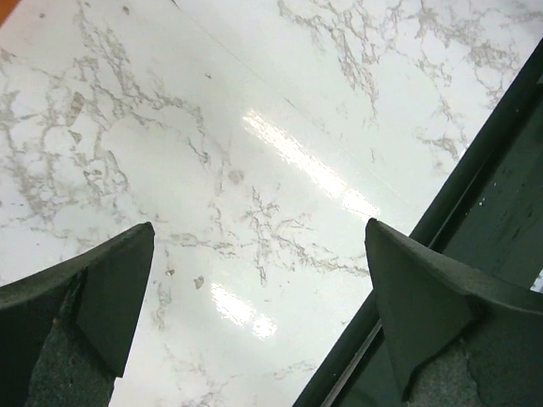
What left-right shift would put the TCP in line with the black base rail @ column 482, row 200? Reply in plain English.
8.8 in to the right to line up with the black base rail @ column 482, row 200.
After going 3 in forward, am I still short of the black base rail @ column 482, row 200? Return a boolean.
true
